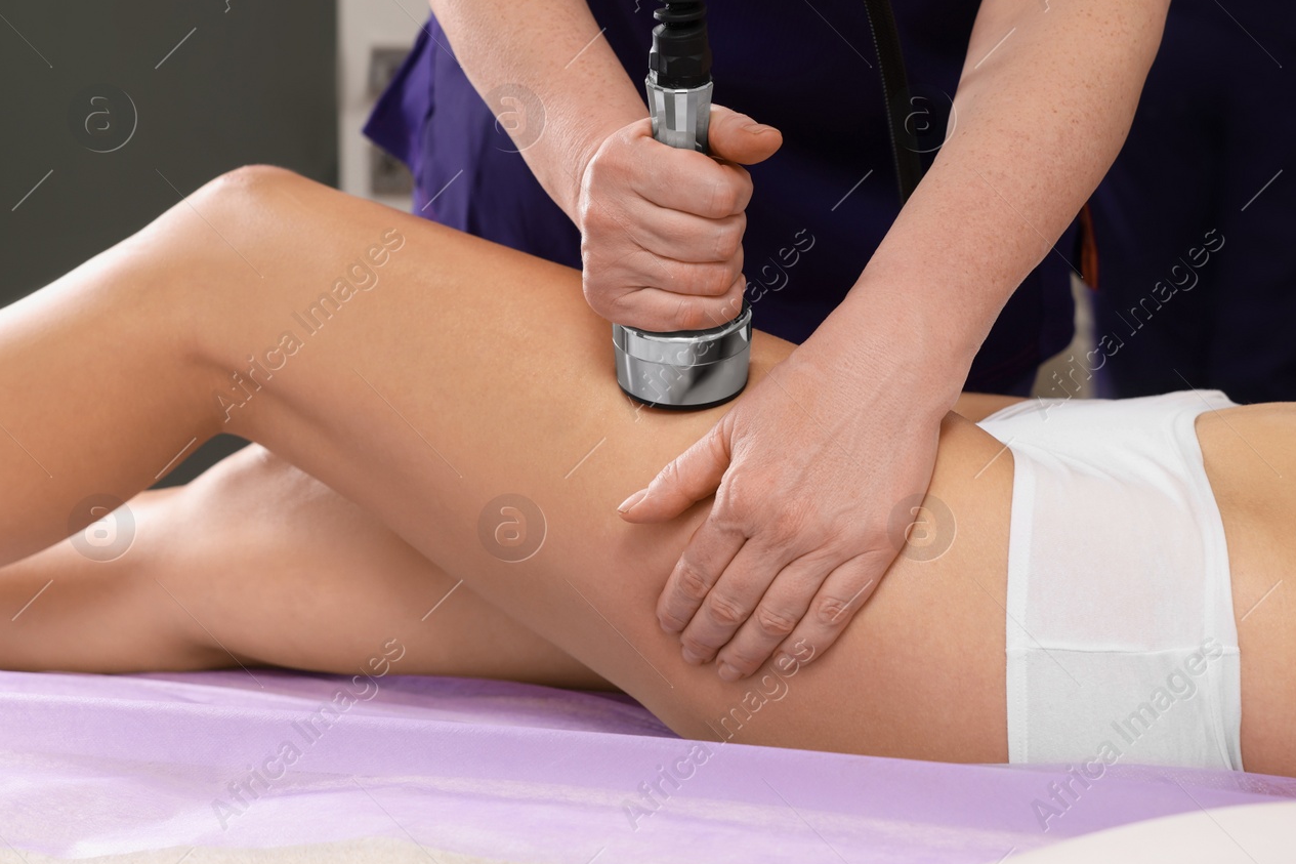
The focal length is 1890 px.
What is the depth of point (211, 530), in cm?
131.2
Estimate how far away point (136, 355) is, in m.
1.11
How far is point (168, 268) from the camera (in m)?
1.12
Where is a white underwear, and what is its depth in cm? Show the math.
Location: (1118, 588)
Edge pixels: (1101, 402), (1134, 763)
Size in pixels = sqrt((1134 - 1101)^2 + (763 - 402)^2) = 363 px
True size ≈ 20.0 cm
Depth = focal length * true size / size in pixels = 1890 * 20.0 / 363 = 104.1 cm
